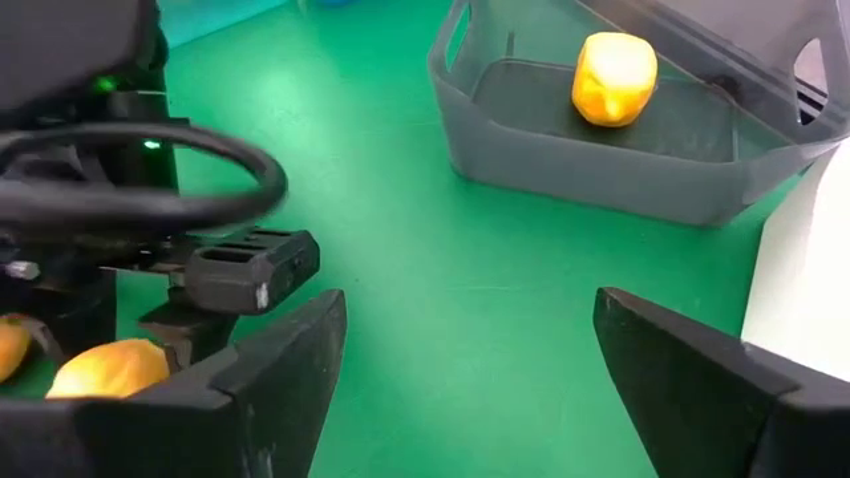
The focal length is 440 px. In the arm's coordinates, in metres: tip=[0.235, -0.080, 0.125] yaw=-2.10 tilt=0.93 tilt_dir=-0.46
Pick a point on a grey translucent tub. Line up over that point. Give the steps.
Grey translucent tub: pixel (739, 124)
Going straight down, the gripper lands at: (473, 418)
Error right in the image ≈ 0.195 m
Error up in the image ≈ 0.186 m
Image right, in the arm's axes = (cos(yaw), sin(yaw)) = (cos(-2.10), sin(-2.10)) = (-0.505, -0.863)
Image up, in the arm's axes = (-sin(yaw), cos(yaw)) = (0.863, -0.505)
Move = error right · image right + error up · image up = 0.195 · (-0.505, -0.863) + 0.186 · (0.863, -0.505) = (0.062, -0.262) m
New position = tip + move = (0.235, -0.080) + (0.062, -0.262) = (0.297, -0.342) m
Length of the move = √(0.062² + (-0.262)²) = 0.269 m
Lined up to begin with (within 0.02 m)? 0.269 ≥ 0.02, so no
